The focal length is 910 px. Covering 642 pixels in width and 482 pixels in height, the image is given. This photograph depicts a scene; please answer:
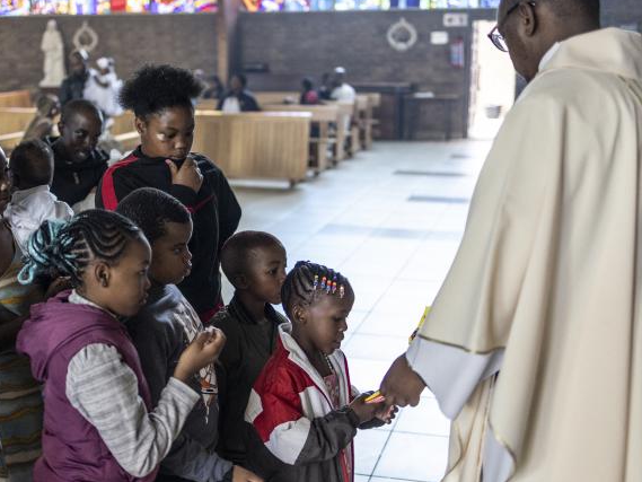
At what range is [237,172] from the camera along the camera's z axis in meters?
11.4

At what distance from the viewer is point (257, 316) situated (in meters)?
2.48

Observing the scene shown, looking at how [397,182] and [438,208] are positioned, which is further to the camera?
[397,182]

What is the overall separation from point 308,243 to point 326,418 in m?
5.80

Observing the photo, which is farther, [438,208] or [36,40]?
[36,40]

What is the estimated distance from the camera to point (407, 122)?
57.3ft

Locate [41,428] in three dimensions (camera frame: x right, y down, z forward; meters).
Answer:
(-0.76, 0.51, 2.45)

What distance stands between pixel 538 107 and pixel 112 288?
0.94 metres

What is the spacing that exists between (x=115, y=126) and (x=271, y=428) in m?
9.69

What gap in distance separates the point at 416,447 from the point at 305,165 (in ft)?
25.1

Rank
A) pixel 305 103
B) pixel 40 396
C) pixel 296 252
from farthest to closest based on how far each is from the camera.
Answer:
pixel 305 103 > pixel 296 252 > pixel 40 396

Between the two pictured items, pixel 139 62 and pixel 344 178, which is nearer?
pixel 344 178

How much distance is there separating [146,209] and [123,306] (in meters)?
0.32

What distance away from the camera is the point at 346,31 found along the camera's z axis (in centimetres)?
1780

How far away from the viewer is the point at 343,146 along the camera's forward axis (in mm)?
13944

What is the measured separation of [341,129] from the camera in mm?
13443

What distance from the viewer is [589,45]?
6.19ft

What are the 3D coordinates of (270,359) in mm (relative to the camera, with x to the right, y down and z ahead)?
(-125, 290, 2223)

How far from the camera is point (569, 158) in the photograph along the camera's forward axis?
1762mm

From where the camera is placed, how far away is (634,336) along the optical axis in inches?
70.6

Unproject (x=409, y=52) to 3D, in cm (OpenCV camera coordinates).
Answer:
(171, -365, 1759)

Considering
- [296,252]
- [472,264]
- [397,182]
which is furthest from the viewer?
[397,182]

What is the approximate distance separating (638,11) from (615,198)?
1226cm
